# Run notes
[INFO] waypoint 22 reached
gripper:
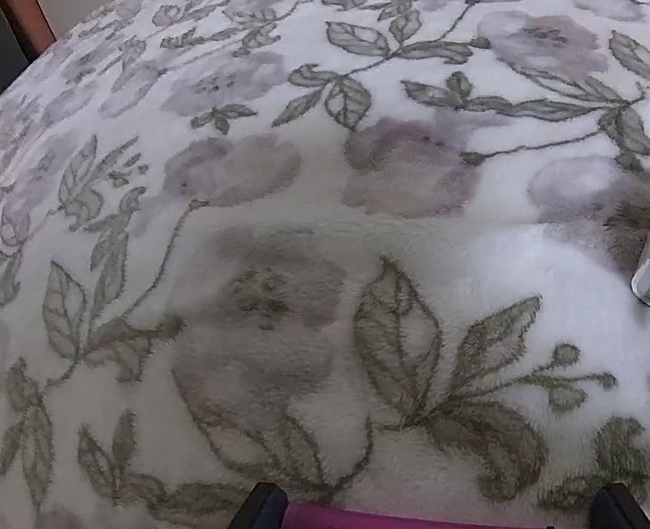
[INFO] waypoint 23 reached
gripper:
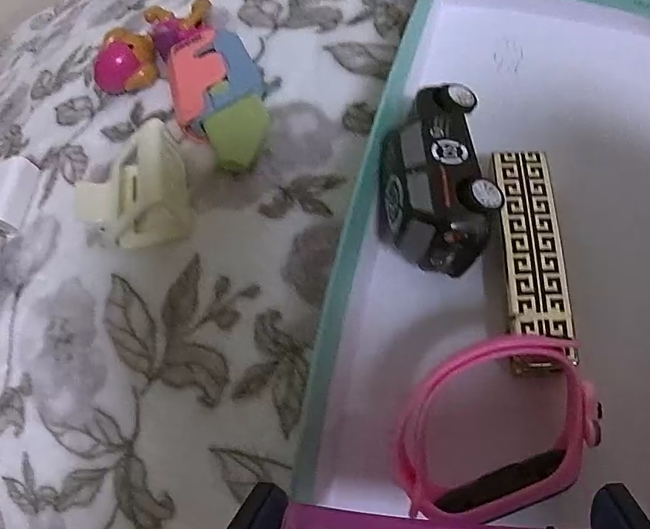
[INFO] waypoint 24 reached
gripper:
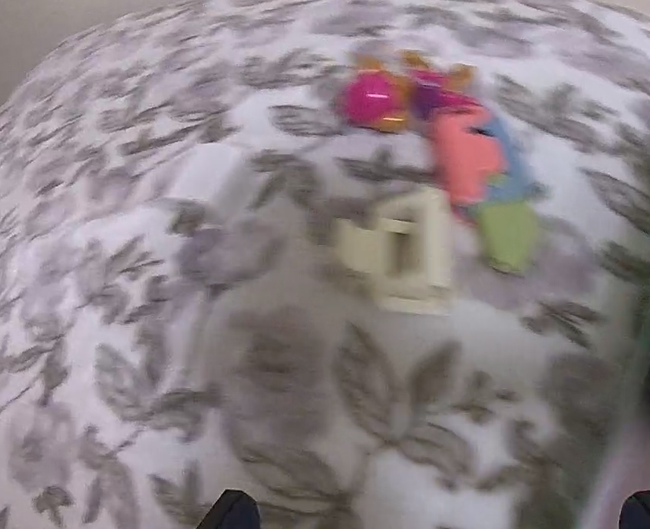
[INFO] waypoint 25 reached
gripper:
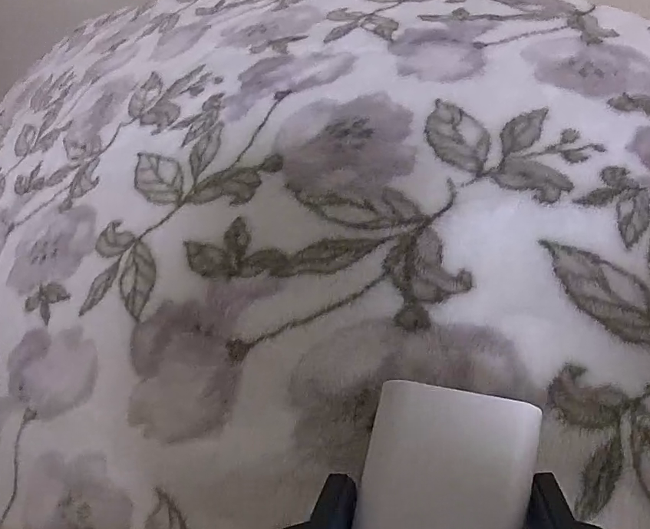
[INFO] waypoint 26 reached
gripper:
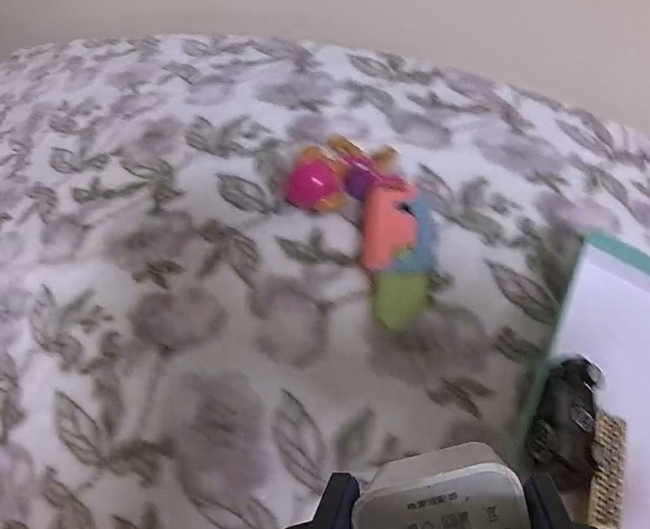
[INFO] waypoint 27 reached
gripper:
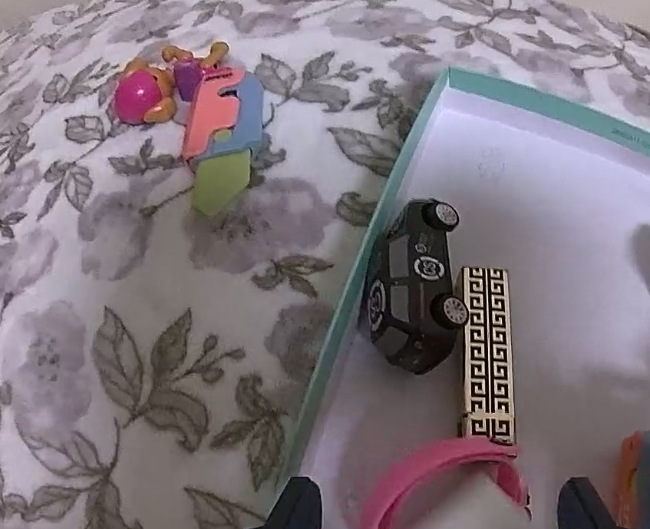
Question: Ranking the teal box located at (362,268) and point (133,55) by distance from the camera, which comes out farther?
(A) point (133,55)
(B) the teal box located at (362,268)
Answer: (A) point (133,55)

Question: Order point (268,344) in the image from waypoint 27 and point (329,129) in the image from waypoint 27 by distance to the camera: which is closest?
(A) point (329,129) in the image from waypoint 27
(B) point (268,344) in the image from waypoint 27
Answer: (B) point (268,344) in the image from waypoint 27

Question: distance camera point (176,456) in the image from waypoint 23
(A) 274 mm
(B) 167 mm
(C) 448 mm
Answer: (B) 167 mm

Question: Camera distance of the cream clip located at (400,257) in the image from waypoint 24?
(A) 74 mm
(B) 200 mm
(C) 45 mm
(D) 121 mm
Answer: (B) 200 mm

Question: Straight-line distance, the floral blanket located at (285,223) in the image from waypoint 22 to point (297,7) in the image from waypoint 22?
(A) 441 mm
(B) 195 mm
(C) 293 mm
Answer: (B) 195 mm

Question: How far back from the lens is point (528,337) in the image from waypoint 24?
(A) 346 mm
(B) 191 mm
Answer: (B) 191 mm

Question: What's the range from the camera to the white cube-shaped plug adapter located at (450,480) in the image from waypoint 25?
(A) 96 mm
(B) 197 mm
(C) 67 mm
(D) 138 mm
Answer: (A) 96 mm

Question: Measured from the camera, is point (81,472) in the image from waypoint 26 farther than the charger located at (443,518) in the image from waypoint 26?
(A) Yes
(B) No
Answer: (A) Yes

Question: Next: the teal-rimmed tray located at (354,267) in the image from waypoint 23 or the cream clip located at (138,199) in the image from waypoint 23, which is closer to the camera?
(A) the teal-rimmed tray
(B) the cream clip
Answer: (A) the teal-rimmed tray

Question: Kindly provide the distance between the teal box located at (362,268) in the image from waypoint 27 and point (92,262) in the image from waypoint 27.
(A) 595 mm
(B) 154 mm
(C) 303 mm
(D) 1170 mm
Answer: (B) 154 mm

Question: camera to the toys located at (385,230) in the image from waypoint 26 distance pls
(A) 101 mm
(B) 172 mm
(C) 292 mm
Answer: (C) 292 mm

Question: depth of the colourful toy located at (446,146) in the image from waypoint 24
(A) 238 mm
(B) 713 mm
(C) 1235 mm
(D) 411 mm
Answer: (A) 238 mm

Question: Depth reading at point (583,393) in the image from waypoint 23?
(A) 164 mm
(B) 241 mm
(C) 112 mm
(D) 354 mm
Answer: (C) 112 mm

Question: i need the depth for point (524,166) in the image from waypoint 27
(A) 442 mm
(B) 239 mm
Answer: (B) 239 mm

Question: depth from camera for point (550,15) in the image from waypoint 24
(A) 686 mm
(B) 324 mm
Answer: (B) 324 mm

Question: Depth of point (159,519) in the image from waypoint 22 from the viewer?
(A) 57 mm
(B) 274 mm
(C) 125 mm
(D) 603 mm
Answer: (C) 125 mm

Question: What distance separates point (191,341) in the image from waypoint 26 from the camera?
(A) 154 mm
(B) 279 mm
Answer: (B) 279 mm

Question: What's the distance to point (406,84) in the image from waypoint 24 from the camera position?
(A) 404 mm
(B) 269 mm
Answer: (B) 269 mm

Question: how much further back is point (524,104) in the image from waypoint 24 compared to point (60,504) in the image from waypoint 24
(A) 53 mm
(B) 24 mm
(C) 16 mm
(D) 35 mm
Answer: (A) 53 mm

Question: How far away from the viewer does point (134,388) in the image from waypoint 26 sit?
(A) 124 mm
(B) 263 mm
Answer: (B) 263 mm

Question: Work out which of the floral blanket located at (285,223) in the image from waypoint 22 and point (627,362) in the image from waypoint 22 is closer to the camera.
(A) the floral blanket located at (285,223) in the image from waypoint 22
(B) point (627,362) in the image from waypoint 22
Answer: (B) point (627,362) in the image from waypoint 22

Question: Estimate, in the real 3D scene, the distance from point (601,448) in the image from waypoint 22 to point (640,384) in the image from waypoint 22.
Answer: 23 mm

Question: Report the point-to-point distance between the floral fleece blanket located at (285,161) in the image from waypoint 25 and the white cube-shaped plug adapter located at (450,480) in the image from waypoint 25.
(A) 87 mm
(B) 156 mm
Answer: (B) 156 mm

